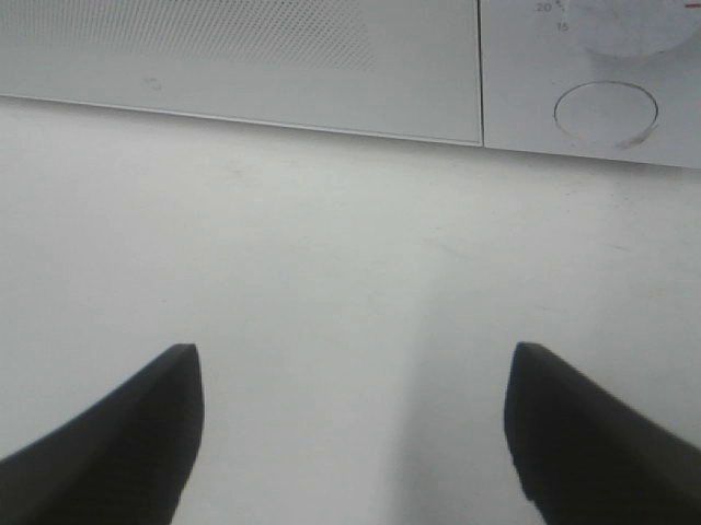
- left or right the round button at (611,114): right
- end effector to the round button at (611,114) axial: 11.3 cm
